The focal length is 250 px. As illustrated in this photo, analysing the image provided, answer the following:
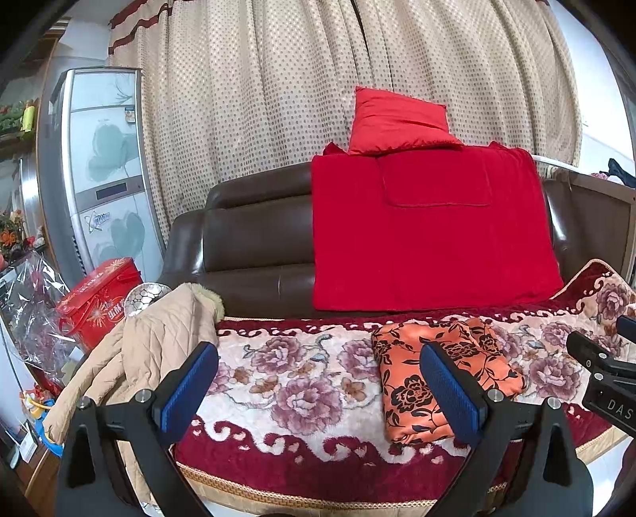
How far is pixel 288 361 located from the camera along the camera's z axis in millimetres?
542

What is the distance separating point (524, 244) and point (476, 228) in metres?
0.20

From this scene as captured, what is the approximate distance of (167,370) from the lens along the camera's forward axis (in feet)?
1.37

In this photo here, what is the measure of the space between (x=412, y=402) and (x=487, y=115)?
120.6 centimetres

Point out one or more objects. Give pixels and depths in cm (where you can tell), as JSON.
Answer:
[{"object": "beige quilted jacket", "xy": [158, 346], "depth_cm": 44.8}, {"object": "red box", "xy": [99, 298]}]

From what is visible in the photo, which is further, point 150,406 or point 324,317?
point 324,317

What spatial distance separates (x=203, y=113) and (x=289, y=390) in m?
1.21

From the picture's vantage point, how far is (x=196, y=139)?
94.9 centimetres

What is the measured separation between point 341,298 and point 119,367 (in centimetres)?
61.5

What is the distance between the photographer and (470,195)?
0.66 meters

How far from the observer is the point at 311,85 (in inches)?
32.79

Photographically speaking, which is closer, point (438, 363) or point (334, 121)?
point (438, 363)

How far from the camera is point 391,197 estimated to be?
0.74 meters

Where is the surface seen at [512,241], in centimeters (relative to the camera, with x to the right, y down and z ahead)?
(63.5, -10.8, 60.5)

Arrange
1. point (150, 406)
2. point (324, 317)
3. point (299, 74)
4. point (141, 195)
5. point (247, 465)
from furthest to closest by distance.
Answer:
point (141, 195) > point (299, 74) > point (324, 317) > point (247, 465) > point (150, 406)

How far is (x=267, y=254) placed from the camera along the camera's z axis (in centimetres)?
82.2

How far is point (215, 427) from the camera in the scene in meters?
0.37

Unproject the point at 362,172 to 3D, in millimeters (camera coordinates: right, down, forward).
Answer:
(155, -347, 768)
